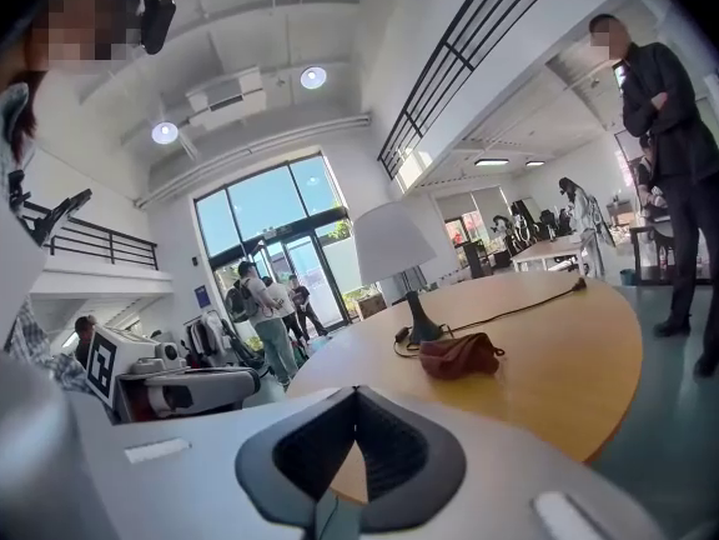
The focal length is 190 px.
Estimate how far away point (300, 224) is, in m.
3.888
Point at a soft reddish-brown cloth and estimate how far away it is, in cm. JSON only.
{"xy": [449, 358], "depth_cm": 27.5}
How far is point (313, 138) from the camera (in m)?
3.593
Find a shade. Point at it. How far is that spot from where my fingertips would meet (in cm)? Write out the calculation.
Where the fingertips would meet: at (348, 384), depth ≈ 10.7 cm
Shade: at (391, 246), depth ≈ 39.2 cm
Forward = object depth - fingertip depth = 39.2 - 10.7 = 28.5 cm
Right of the fingertips ≈ 7.3 cm
Down from the fingertips ≈ -15.8 cm
Straight-line distance = sqrt(forward^2 + right^2 + down^2) = sqrt(28.5^2 + 7.3^2 + (-15.8)^2) = 33.4 cm
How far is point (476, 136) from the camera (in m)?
2.208
